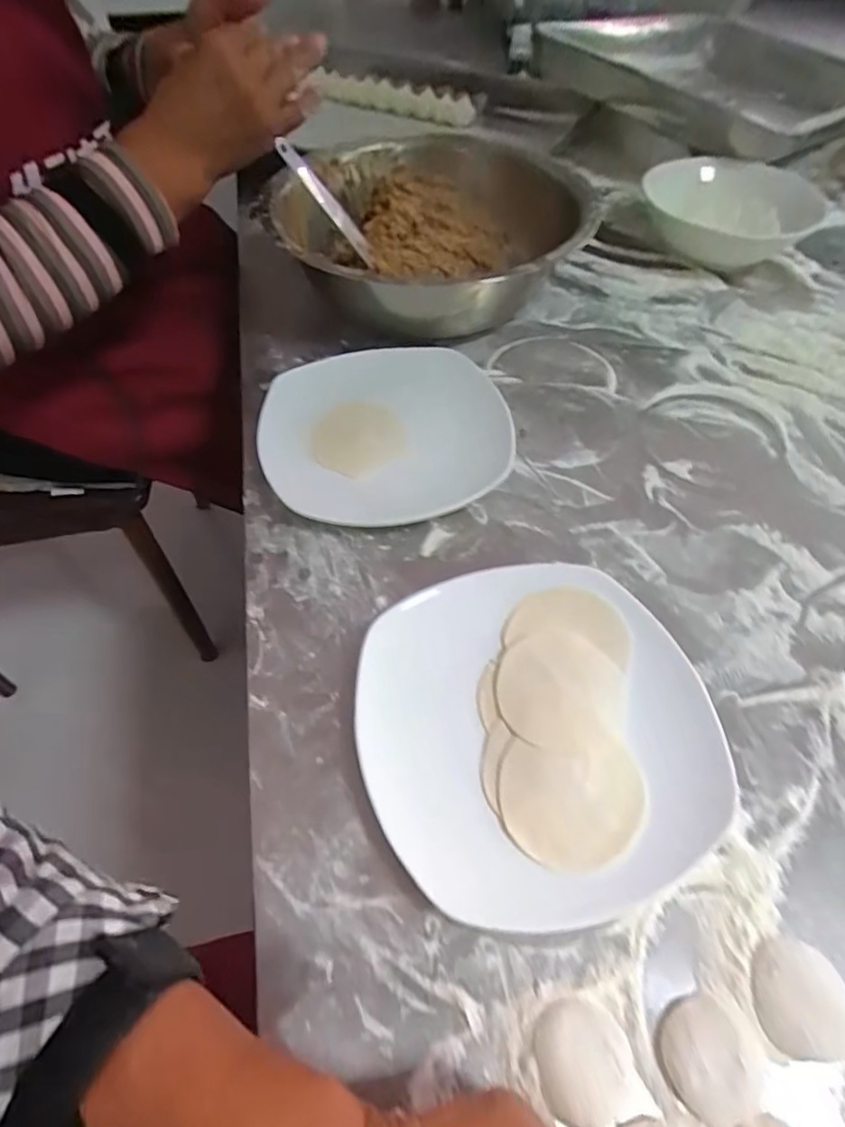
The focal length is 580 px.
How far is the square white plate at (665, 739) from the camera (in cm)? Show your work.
Endpoints: (356, 753), (732, 755)
Physical size ≈ 19.9 cm
Size in pixels = √((732 - 356)² + (755 - 753)²) = 376 px
Depth = focal length × physical size / size in pixels = 580 × 19.9 / 376 = 30.7 cm
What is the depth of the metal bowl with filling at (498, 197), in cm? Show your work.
Endpoints: (283, 247), (600, 199)
Physical size ≈ 30.1 cm
Size in pixels = √((600 - 283)² + (247 - 199)²) = 321 px
Depth = focal length × physical size / size in pixels = 580 × 30.1 / 321 = 54.4 cm
